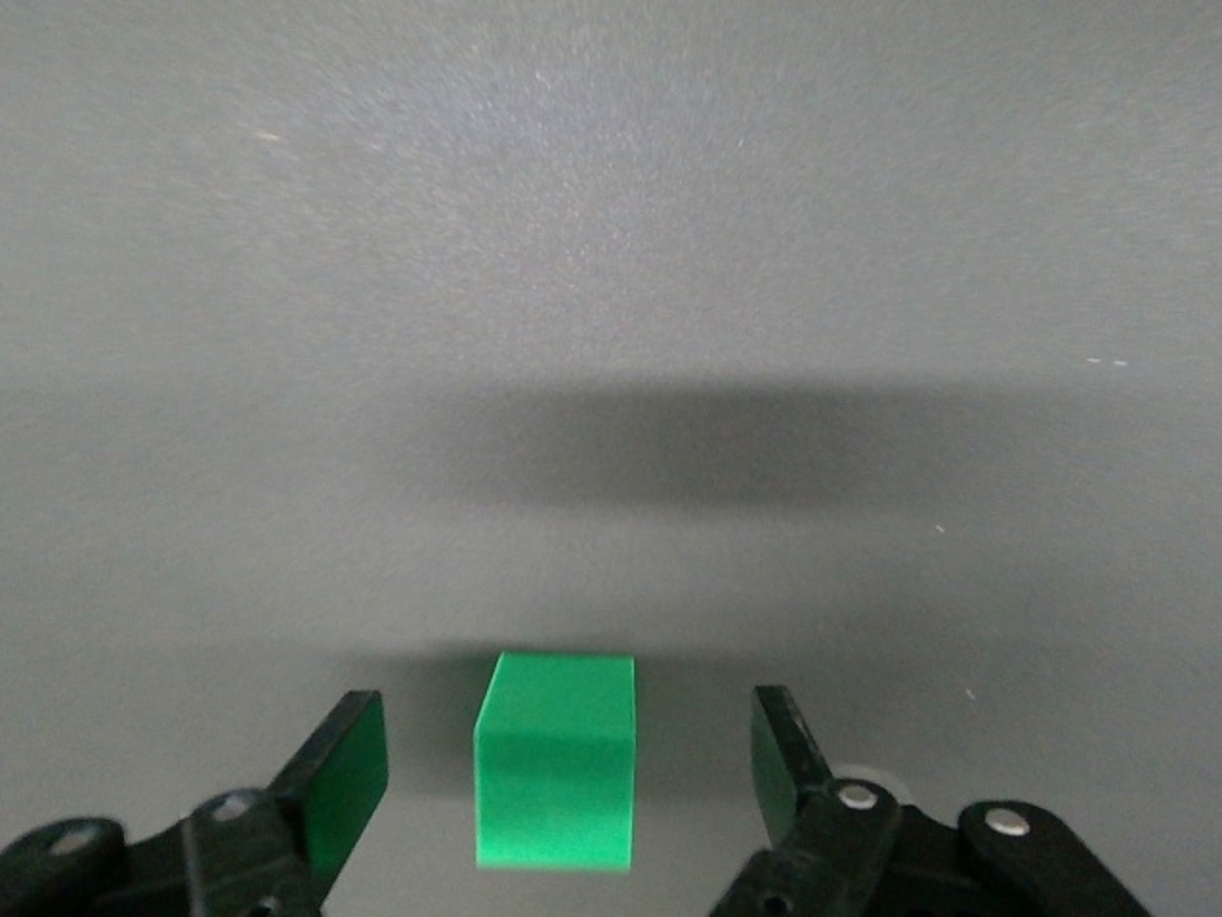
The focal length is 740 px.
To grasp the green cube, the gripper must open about 35 mm.
